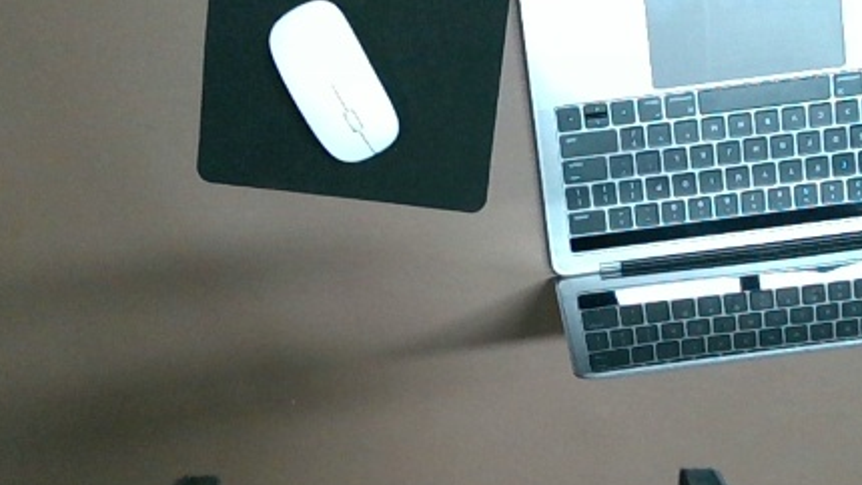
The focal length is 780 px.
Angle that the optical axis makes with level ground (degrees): 78°
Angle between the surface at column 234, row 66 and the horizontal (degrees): 0°
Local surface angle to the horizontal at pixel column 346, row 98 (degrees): 8°
